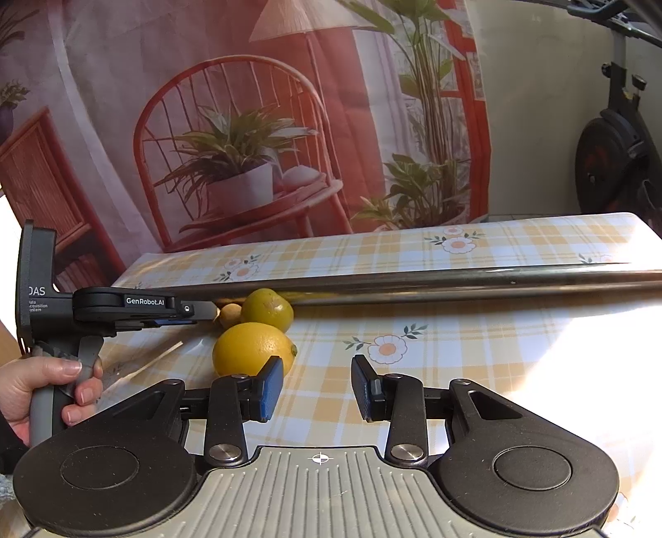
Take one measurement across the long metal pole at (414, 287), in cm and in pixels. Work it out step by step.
Physical size ≈ 2.6 cm
Edge pixels: (414, 271), (415, 301)
Apparent size = sqrt((415 - 414)^2 + (301 - 271)^2) = 30 px
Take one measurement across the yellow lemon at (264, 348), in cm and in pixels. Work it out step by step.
Physical size ≈ 6.4 cm
Edge pixels: (213, 349), (296, 348)
Apparent size = sqrt((296 - 213)^2 + (349 - 348)^2) = 83 px
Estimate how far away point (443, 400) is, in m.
0.086
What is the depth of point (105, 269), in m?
0.581
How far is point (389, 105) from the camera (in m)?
0.617
